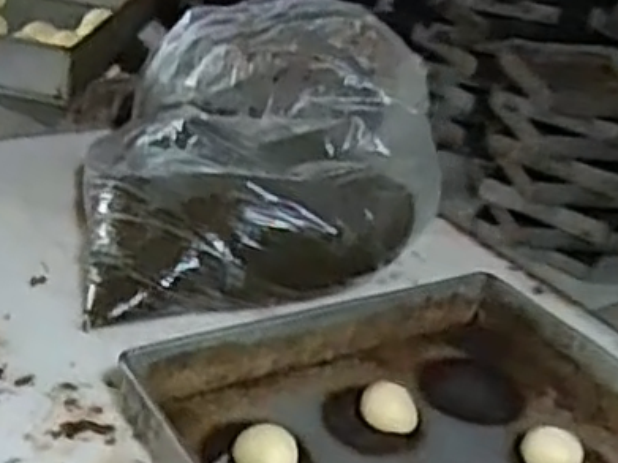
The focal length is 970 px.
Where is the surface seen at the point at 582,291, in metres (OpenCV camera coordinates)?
(0.799, 0.176, 2.869)

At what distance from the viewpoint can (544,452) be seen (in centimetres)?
79.4

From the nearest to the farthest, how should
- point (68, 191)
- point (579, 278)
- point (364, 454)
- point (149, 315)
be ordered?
1. point (364, 454)
2. point (149, 315)
3. point (68, 191)
4. point (579, 278)

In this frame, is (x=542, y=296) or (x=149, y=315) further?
(x=542, y=296)

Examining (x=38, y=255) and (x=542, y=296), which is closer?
(x=38, y=255)

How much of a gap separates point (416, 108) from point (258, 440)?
40.2cm

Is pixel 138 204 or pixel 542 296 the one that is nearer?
pixel 138 204

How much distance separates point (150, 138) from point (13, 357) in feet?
0.94

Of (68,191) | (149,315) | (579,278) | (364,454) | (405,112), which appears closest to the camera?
(364,454)

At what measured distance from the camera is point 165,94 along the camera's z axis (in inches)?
39.59

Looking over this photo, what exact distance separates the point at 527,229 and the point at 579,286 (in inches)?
9.79

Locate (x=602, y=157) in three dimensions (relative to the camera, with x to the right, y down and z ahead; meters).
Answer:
(0.819, -0.206, 2.747)

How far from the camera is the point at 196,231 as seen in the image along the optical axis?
88.7cm

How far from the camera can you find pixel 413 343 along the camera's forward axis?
920 millimetres

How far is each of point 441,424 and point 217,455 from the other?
0.20m

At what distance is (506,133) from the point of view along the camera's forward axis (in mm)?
2760

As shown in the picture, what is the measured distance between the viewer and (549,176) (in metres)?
2.75

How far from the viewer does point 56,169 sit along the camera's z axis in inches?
43.41

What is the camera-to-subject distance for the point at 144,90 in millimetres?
1026

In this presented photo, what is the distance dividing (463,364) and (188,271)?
26.6cm

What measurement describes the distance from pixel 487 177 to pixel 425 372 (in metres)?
2.02

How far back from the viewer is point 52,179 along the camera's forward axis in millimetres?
1088

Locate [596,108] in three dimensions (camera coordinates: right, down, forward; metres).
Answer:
(0.794, -0.340, 2.724)
